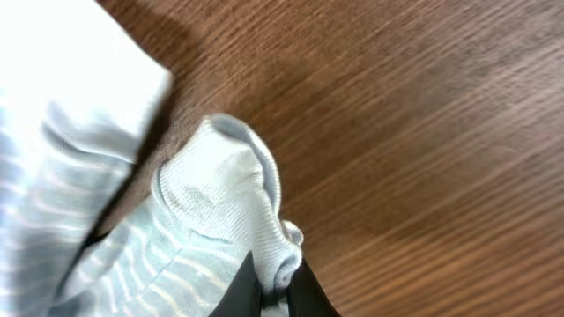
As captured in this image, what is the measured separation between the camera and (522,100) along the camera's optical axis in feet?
0.296

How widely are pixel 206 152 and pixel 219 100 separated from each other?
0.017 metres

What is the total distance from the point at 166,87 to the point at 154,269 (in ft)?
0.244

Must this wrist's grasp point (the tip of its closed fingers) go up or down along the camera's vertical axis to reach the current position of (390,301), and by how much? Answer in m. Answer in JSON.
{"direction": "down", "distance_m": 0.031}

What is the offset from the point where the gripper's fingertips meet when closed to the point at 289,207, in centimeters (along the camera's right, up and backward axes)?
(0.4, 1.6, -1.3)

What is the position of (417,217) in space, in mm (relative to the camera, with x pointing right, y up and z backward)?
(53, -23, -110)

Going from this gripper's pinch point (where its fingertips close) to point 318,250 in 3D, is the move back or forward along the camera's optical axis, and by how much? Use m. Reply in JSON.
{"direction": "forward", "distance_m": 0.022}

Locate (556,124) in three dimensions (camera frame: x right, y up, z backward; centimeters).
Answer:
(9.1, 1.1, -9.3)

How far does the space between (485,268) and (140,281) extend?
146mm

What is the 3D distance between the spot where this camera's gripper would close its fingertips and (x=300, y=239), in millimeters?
21

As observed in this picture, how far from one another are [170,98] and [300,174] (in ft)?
0.165

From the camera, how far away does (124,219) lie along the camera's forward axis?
109mm

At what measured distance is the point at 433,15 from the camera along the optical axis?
0.080m

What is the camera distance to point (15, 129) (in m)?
0.095

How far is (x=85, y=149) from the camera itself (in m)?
0.097

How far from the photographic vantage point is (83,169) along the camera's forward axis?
99 mm

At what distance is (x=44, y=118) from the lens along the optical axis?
0.093m

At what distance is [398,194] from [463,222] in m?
0.030

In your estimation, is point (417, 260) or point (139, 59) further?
point (417, 260)

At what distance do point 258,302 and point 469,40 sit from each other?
0.305ft

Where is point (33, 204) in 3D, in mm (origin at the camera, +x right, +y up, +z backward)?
(-92, -18, -106)

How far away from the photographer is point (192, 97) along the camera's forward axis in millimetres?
91

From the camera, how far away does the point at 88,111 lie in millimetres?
92

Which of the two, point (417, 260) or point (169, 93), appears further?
point (417, 260)

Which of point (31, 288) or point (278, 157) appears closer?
point (278, 157)
